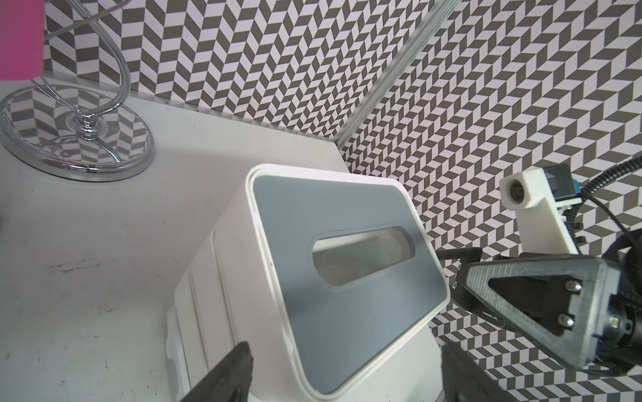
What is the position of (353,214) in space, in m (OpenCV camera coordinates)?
(0.027, 0.011, 0.193)

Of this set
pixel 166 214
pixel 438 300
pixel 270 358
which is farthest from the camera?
pixel 166 214

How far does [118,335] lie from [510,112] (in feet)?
2.495

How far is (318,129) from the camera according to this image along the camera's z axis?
0.765 meters

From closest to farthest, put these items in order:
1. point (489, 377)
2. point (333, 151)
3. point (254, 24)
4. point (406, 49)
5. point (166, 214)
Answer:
point (489, 377)
point (166, 214)
point (254, 24)
point (406, 49)
point (333, 151)

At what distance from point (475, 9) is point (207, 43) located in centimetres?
59.4

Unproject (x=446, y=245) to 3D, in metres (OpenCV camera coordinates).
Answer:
(0.339, 0.111, 0.613)

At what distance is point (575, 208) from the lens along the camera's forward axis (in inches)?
7.91

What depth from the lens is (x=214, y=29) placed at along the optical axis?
1.447 ft

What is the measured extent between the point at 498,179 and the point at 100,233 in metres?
0.726

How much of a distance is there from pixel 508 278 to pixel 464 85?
22.22 inches

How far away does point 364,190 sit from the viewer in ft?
0.716

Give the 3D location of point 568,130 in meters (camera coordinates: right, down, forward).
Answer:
(0.486, -0.130, 0.443)

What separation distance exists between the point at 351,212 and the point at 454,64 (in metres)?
0.596

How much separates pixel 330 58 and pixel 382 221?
0.503 meters

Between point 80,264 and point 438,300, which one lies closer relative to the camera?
point 438,300

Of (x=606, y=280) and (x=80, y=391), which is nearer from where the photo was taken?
(x=606, y=280)

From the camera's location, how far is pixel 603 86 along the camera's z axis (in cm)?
40.9

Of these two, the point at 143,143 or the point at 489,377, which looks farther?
the point at 143,143

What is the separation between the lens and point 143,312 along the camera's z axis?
287mm

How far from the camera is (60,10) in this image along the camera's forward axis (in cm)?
35.7

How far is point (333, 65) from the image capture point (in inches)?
23.73

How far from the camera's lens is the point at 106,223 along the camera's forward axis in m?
0.318
